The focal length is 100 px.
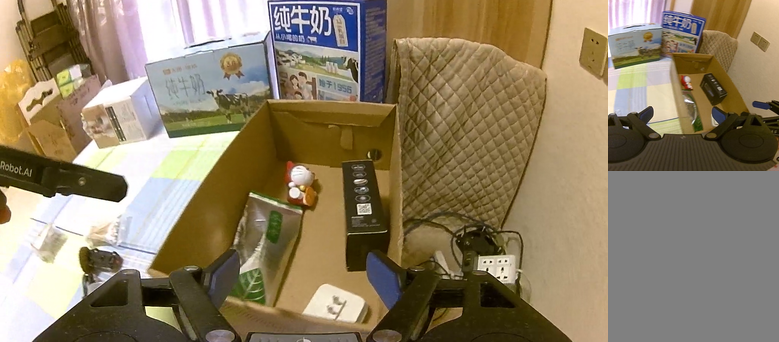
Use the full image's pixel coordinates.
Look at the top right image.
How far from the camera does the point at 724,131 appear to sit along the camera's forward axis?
0.067m

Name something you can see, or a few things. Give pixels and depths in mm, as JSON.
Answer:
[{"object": "cardboard box", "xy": [732, 84], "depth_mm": 375}]

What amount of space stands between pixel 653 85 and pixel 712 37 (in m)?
0.508

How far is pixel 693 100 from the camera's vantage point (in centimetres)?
38.0

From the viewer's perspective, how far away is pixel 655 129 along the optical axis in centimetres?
30.2

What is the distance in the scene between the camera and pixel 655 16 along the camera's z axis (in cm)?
99.5

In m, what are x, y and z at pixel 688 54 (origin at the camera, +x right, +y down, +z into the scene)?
(-0.024, -0.142, 0.426)

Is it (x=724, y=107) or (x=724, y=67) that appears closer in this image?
(x=724, y=107)

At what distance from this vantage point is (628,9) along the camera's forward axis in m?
0.757

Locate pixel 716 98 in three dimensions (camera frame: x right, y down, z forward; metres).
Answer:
(0.095, 0.053, 0.400)

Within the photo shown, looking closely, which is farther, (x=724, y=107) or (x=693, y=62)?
(x=693, y=62)

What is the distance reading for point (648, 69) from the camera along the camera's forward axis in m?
0.474

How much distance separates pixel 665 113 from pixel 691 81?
0.703 ft

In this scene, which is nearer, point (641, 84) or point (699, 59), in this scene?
point (641, 84)

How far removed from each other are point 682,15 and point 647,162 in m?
0.523

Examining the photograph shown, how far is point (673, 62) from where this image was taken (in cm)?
36.2

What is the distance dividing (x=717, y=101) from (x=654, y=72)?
34.2 cm

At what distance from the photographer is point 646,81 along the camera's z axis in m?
0.421
